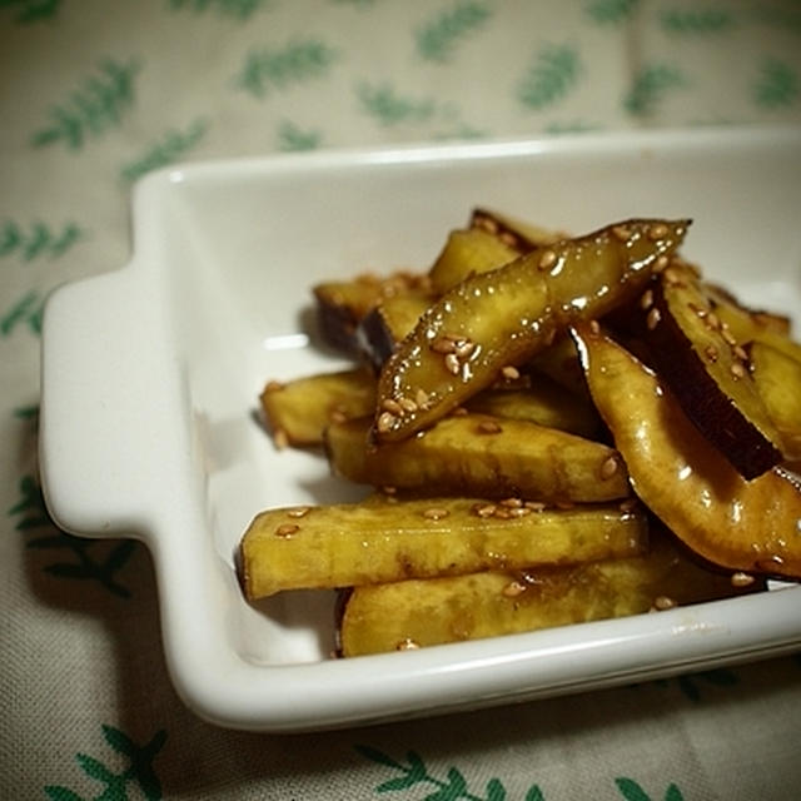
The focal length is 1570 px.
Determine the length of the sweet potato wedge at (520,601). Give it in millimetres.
57 millimeters
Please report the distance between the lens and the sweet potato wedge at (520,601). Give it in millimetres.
214 millimeters
